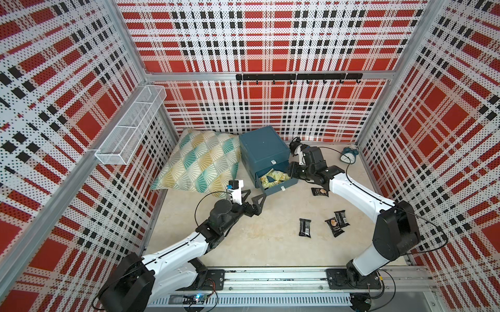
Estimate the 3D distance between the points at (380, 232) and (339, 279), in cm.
40.4
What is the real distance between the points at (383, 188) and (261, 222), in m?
0.70
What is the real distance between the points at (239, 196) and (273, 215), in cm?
29.4
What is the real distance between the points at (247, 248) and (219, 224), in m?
0.29
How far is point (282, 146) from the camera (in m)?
0.92
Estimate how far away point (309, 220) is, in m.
0.90
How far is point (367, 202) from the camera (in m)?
0.50
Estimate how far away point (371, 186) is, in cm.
103.6
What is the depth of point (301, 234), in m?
0.86
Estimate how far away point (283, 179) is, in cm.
95.4
